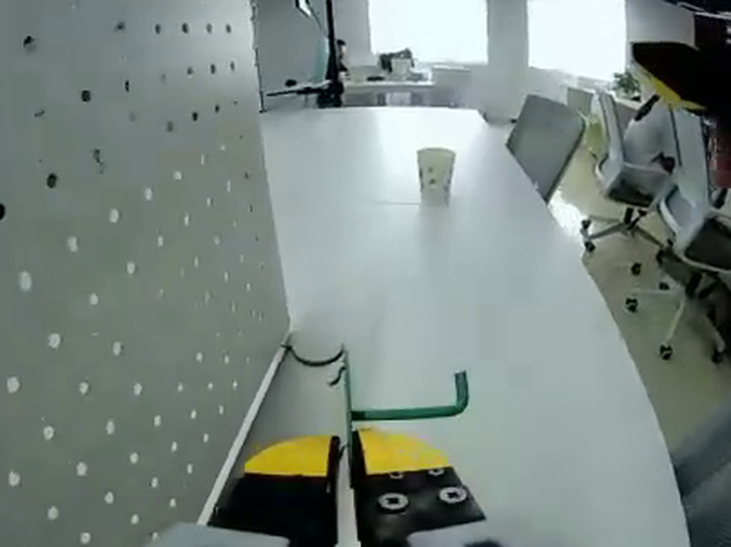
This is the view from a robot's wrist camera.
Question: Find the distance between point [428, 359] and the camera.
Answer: The depth is 34.8 centimeters.

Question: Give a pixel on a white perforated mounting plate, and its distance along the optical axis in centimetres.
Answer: [24, 247], 8.9 centimeters

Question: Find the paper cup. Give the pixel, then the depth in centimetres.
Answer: [436, 174], 64.9 centimeters

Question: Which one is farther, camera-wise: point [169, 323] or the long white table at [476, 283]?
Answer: The long white table at [476, 283] is more distant.

